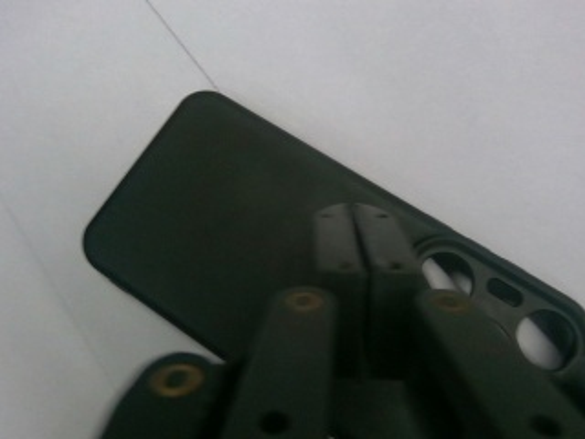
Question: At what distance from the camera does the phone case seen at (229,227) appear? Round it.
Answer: 0.14 meters.

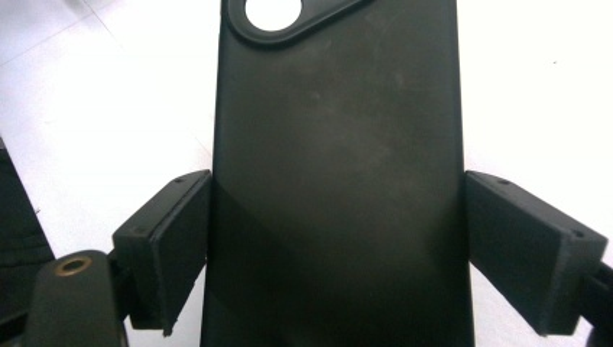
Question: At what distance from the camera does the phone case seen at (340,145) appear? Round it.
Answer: 0.08 meters.

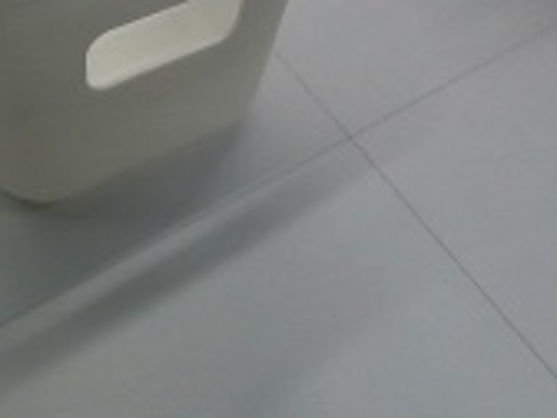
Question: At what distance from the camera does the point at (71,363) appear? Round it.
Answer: 0.18 meters.

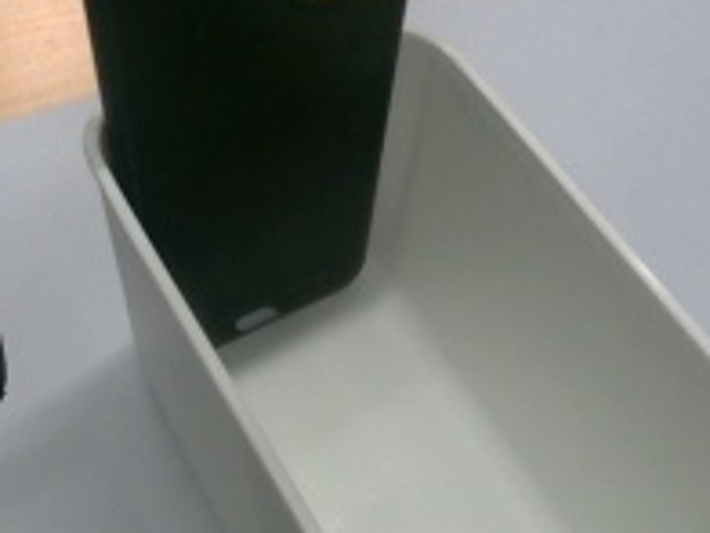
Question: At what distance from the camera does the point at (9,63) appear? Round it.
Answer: 0.35 meters.

